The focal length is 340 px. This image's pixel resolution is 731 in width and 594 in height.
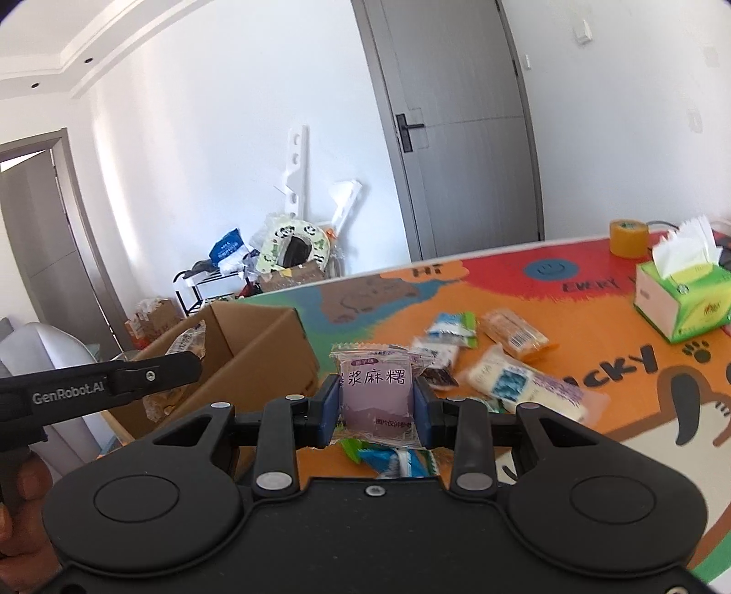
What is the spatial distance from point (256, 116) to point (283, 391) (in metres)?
1.963

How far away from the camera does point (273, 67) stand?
1.599m

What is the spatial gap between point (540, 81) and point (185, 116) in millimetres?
2110

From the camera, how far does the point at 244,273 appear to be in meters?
1.849

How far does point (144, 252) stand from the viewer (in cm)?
220.3

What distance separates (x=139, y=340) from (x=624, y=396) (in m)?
2.959

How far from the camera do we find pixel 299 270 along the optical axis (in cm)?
179.6

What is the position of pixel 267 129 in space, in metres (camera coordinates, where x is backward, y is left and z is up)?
(-1.772, 0.638, 1.019)

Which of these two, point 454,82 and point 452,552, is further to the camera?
point 454,82

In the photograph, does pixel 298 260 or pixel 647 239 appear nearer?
pixel 647 239

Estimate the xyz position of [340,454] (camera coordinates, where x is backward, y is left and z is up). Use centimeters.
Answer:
(-27.5, 3.0, -13.3)

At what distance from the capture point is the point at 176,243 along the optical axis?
2146mm

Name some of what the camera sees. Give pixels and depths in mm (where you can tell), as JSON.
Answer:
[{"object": "colourful table mat", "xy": [628, 407], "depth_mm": 229}, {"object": "purple mochi packet", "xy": [378, 391], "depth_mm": 126}, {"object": "cardboard box", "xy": [256, 337]}]

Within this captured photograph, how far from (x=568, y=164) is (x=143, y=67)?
2741 mm

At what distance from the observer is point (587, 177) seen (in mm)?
1193

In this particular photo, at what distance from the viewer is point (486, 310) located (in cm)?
43.6

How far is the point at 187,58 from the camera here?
1547 millimetres

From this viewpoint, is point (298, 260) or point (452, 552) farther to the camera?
point (298, 260)
